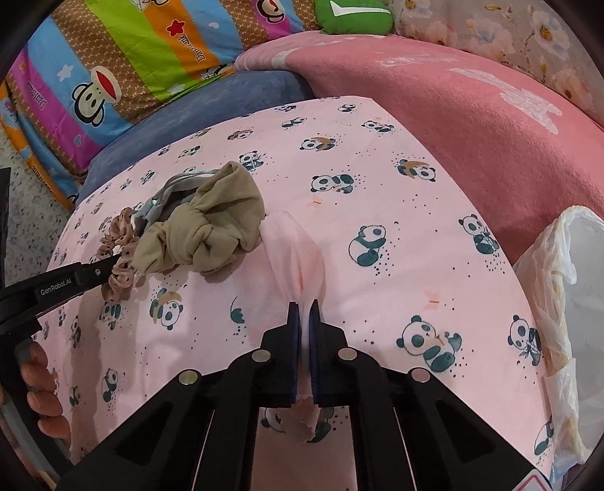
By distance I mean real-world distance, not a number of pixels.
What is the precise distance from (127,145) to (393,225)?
2.116 ft

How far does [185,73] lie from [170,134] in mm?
415

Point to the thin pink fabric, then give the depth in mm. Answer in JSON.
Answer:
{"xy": [298, 257], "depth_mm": 135}

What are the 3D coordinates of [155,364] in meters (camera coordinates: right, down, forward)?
(-0.099, 0.073, 0.121)

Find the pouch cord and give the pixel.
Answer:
[189, 178]

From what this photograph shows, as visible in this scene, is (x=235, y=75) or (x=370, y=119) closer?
(x=370, y=119)

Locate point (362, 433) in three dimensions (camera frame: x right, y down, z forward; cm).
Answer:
(1.5, 4.6, 4.6)

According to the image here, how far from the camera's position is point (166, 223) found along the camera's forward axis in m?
0.136

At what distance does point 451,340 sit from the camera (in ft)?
0.327

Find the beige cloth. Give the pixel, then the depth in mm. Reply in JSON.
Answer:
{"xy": [211, 230], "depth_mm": 139}

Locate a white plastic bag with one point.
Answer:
[563,302]

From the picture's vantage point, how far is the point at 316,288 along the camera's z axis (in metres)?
0.127

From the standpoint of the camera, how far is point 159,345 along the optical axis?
5.07 inches

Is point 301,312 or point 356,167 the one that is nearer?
point 301,312

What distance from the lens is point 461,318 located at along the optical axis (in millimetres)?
104

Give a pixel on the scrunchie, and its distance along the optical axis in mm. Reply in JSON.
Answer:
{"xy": [121, 261], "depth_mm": 143}

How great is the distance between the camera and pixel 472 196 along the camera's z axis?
27.9 cm

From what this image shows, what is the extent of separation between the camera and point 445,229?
0.451 feet

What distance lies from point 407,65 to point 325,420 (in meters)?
0.454

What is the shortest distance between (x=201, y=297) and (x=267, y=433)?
0.311ft

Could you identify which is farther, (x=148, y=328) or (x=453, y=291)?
(x=148, y=328)

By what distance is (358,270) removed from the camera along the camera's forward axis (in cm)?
13.4
